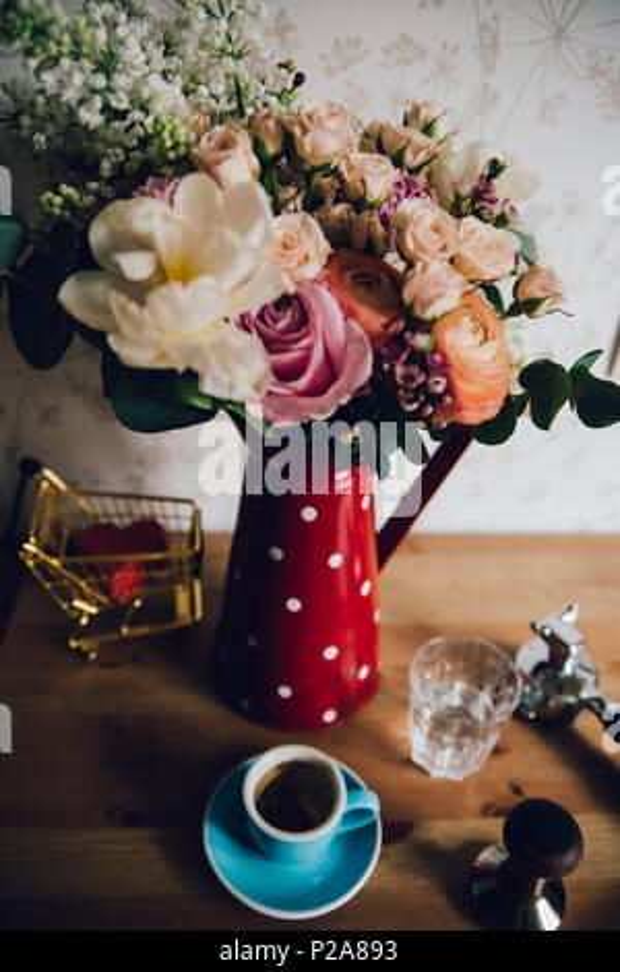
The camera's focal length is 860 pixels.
What would you say the width of the blue coffee cup @ (319,834) is? Tell me briefly.
Answer: Looks like 69 millimetres.
Judging by the image, how wide do you think the gold wire basket @ (114,575) is? Answer in a sentence.
Answer: I'd say 134 millimetres.
Not the length, the width: how wide is the red item in basket @ (122,547)? Answer in a sentence.
Answer: That'd be about 59 millimetres.
Where along the depth axis is the gold wire basket @ (114,575), counting from the camera? Tell me briefly.
Answer: 658 millimetres from the camera.
Please check if the clear glass tumbler @ (459,704)'s width goes beyond 100 millimetres. True or false?
Answer: False.
Before I do anything, I need to know how wide the blue saucer @ (282,877) is. Tell me briefly.
Answer: Best guess: 102 millimetres.
